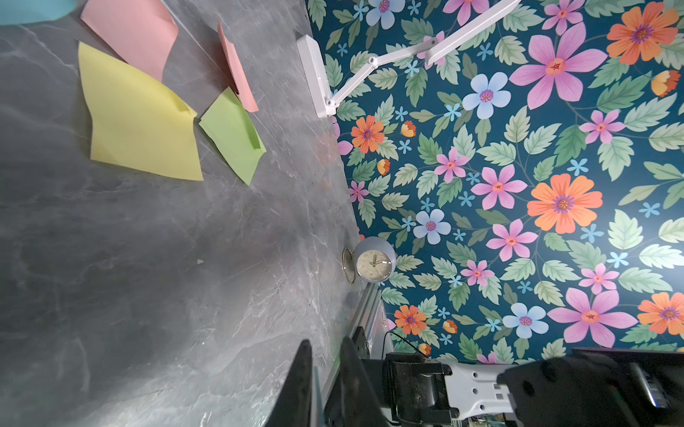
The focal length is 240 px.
Query: With col = 1 - int(2 * x / width), which index would the green page get, column 0 or column 1?
Result: column 1
Query: Which half of the photo could be discarded by mistake without losing the green page, left or right?
Result: right
